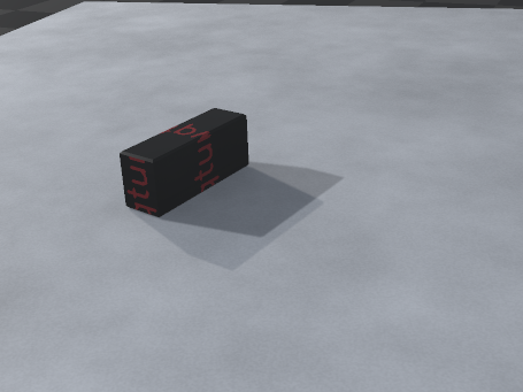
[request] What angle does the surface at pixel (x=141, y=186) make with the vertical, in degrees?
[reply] 0
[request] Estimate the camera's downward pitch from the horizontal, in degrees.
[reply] 26
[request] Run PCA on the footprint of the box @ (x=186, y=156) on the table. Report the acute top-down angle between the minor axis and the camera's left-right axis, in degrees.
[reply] 37
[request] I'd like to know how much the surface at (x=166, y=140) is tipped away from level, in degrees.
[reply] 0
